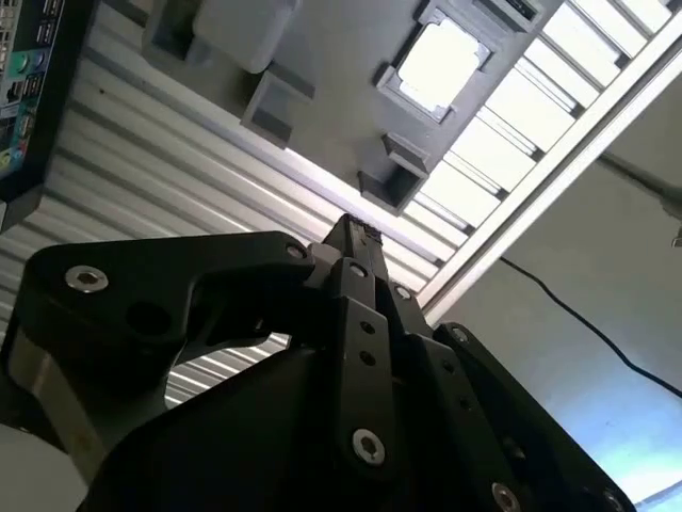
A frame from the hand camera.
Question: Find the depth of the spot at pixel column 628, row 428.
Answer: 1.871m.

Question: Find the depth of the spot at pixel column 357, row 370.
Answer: 0.076m.

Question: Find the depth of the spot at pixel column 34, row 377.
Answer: 0.070m.

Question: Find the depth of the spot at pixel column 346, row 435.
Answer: 0.062m.

